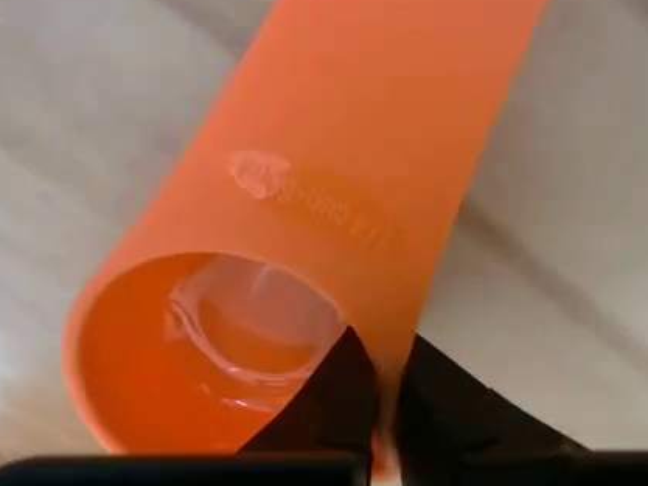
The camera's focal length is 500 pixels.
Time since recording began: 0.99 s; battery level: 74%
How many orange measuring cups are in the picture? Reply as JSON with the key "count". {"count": 1}
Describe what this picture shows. A dark gripper is holding the edge of an orange measuring cup with a wide, flat handle above a pale, marble-patterned surface.
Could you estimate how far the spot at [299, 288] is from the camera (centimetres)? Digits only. 10.2
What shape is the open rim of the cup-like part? Round
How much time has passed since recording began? 0.99 s have passed since recording began.
